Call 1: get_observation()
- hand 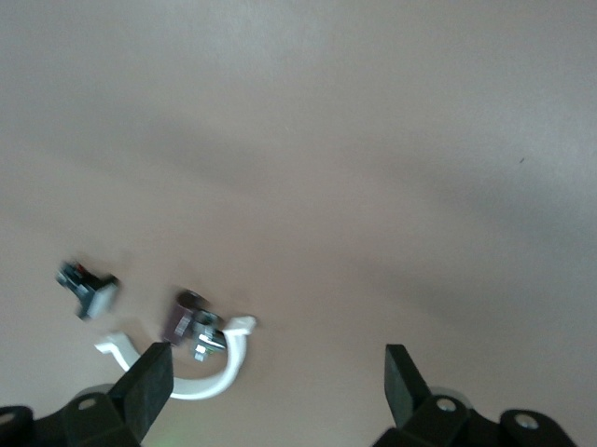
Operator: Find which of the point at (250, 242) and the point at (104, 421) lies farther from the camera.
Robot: It would be the point at (250, 242).
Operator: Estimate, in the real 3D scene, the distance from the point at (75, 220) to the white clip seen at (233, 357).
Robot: It's about 232mm.
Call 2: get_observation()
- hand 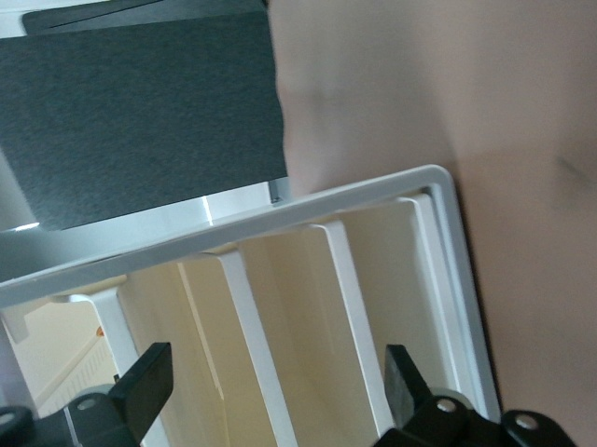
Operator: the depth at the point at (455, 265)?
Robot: Roughly 247mm from the viewpoint.
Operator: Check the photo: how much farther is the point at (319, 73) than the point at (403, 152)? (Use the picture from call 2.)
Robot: Roughly 123mm farther from the camera.
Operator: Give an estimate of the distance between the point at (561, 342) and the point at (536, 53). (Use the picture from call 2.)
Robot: About 153mm, straight-line.
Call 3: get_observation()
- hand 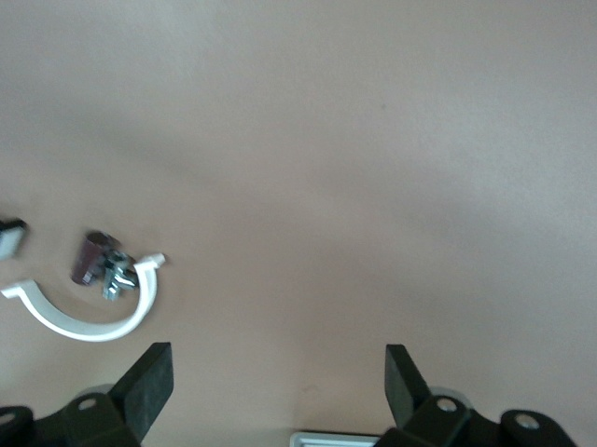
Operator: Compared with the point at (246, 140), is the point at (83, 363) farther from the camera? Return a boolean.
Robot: true
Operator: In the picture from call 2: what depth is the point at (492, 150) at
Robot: 210mm, roughly.
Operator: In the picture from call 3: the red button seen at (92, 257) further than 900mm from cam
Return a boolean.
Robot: false
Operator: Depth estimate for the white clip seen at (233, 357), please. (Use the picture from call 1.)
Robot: About 401mm.
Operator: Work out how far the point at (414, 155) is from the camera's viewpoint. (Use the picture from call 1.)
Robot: I'd estimate 317mm.
